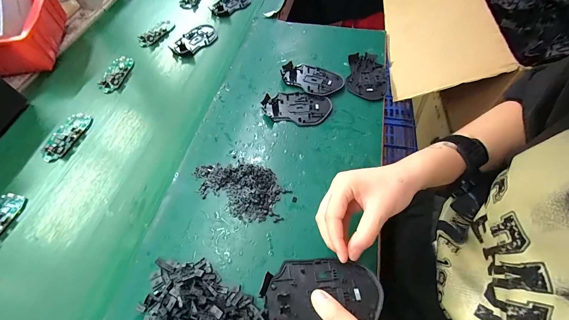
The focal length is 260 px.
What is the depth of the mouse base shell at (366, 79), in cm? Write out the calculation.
Opposite edges: (366, 52), (367, 100)
Actual size ~ 8.9 cm
Size in pixels = sqrt((367 - 366)**2 + (100 - 52)**2) = 48 px
Depth = focal length * actual size / size in pixels = 260 * 8.9 / 48 = 48.2 cm
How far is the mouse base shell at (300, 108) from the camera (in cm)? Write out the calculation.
Opposite edges: (260, 102), (330, 113)
Actual size ~ 12.2 cm
Size in pixels = sqrt((330 - 260)**2 + (113 - 102)**2) = 71 px
Depth = focal length * actual size / size in pixels = 260 * 12.2 / 71 = 44.7 cm
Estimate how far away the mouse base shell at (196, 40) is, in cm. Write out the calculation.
Opposite edges: (173, 52), (214, 28)
Actual size ~ 10.7 cm
Size in pixels = sqrt((214 - 173)**2 + (52 - 28)**2) = 48 px
Depth = focal length * actual size / size in pixels = 260 * 10.7 / 48 = 58.0 cm
